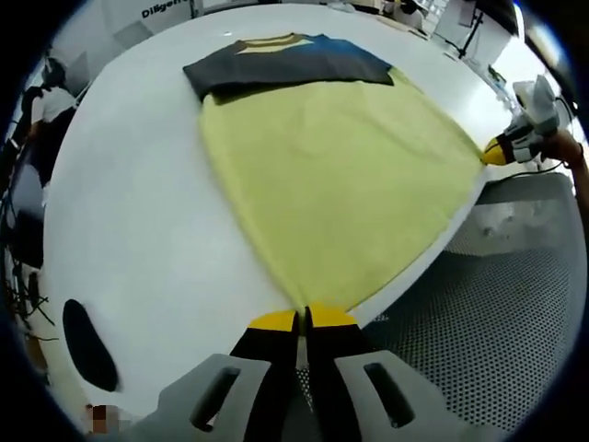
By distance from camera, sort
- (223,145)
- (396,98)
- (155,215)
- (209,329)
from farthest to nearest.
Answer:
(396,98)
(223,145)
(155,215)
(209,329)

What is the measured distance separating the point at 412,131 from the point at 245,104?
20.3cm

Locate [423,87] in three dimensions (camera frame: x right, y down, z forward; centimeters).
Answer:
(25.0, -26.9, 26.1)

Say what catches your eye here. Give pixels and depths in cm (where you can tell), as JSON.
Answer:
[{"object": "white tabletop", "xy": [138, 212], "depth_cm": 13.2}, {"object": "perforated grey floor", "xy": [497, 304]}, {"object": "yellow garment", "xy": [340, 184], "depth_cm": 15.4}, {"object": "dark folded garment", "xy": [285, 63], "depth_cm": 21.2}]

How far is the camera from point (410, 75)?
0.27 metres

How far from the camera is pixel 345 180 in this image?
15.6cm

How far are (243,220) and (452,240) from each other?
0.656 feet

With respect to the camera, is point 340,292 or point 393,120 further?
point 393,120

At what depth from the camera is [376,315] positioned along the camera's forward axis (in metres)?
0.13

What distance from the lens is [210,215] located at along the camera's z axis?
0.456ft

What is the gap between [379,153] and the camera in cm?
17.5

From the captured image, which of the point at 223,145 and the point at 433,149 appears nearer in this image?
the point at 223,145

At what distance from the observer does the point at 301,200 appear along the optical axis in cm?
14.2

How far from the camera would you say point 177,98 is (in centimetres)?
18.1

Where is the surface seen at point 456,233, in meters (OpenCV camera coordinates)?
(0.167, 0.013, 0.158)

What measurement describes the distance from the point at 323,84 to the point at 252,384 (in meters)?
0.28

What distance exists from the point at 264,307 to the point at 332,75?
287mm

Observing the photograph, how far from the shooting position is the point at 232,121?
0.548 ft
